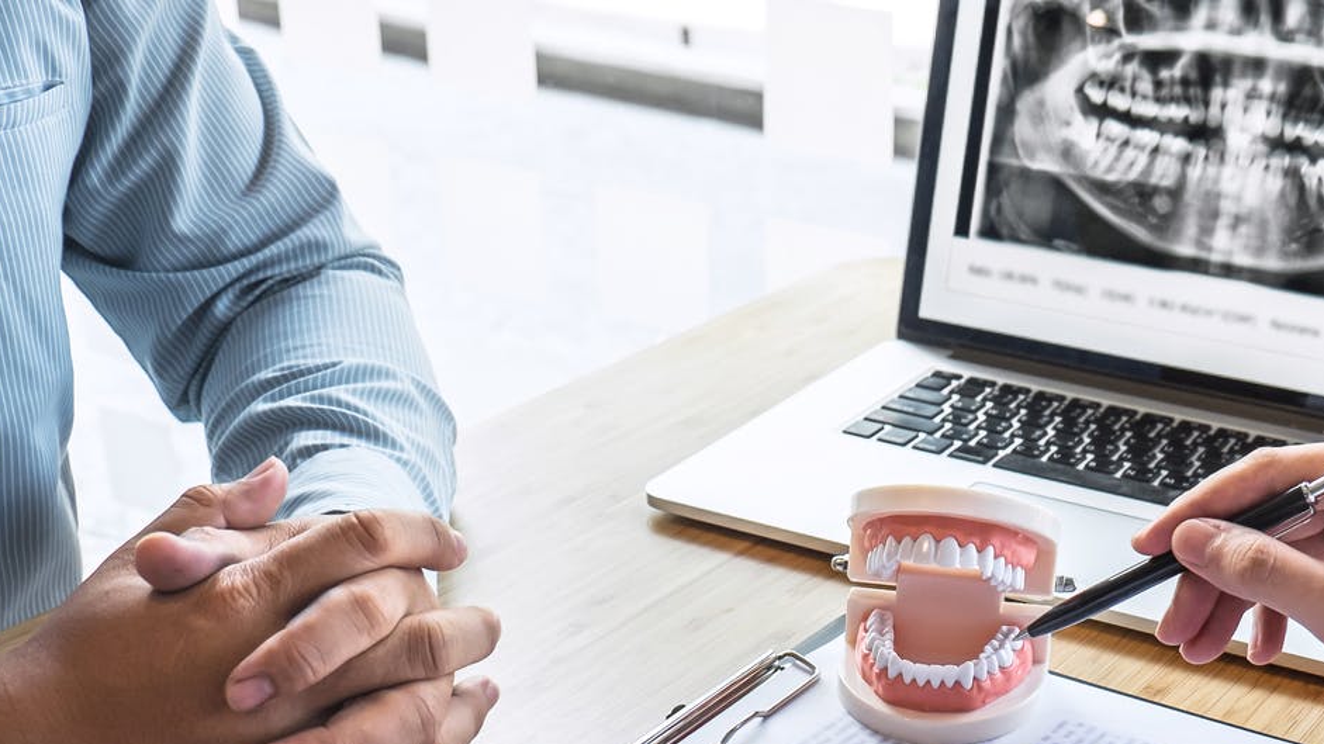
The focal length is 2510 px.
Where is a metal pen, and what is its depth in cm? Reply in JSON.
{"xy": [1168, 567], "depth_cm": 98.1}
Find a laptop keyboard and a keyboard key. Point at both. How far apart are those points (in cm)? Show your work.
Laptop keyboard: pixel (1055, 436), depth ~ 124.3 cm
Keyboard key: pixel (1085, 478), depth ~ 119.1 cm
Gap across the image ~ 2.2 cm
Depth gap = 124.3 - 119.1 = 5.2 cm
Distance = sqrt(gap across the image**2 + depth gap**2) = sqrt(2.2**2 + 5.2**2) = 5.6 cm
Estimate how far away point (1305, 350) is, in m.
1.27
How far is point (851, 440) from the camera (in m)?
1.24
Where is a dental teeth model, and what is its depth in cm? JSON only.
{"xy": [946, 611], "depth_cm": 100.3}
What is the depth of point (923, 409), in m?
1.28
